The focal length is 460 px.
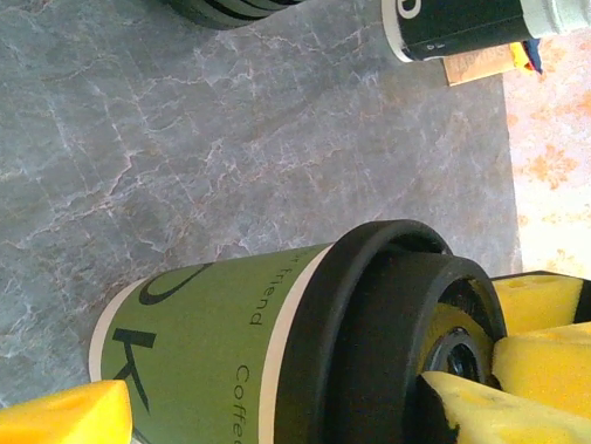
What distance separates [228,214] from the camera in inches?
8.60

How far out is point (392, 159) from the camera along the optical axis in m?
0.35

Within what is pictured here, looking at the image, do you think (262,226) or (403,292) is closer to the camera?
(403,292)

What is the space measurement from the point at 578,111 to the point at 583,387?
0.61 metres

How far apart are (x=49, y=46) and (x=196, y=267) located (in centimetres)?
9.4

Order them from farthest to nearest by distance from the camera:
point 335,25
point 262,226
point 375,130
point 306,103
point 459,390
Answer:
point 375,130
point 335,25
point 306,103
point 262,226
point 459,390

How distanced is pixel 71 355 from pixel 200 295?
0.07 m

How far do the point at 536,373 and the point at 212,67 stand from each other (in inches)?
7.02

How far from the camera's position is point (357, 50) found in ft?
1.06

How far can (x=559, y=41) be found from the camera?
0.62 metres

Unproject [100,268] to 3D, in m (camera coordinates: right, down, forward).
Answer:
(-0.073, 0.017, 0.165)

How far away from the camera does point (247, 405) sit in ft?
0.31

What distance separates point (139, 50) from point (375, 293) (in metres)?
0.15

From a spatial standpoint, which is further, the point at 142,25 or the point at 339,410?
the point at 142,25

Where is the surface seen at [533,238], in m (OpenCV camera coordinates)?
(0.332, 0.023, 0.670)

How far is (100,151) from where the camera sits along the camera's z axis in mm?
168

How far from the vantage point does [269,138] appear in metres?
0.25

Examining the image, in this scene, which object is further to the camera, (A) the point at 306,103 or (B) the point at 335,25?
(B) the point at 335,25

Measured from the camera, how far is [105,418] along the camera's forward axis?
0.08 meters

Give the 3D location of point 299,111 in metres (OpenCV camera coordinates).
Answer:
(0.002, -0.063, 0.267)

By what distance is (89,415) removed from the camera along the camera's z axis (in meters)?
0.07

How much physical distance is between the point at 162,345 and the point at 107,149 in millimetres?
86

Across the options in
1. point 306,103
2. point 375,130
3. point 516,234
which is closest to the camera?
point 306,103
